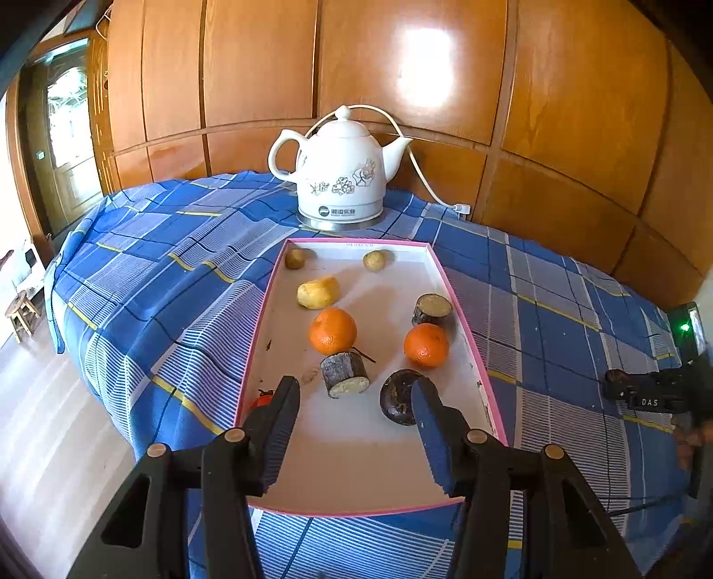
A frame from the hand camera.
Measured from the camera, what are the coordinates of the cut dark cylinder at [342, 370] along x right, y down, z forward? Please use inches.
Answer:
(-0.3, 1.7, 7.9)
Estimate where the white electric kettle is relative to the camera in 3D, returning x, y, z in inches with axes x right, y down, z forward.
Answer:
(-0.7, -8.0, 14.5)
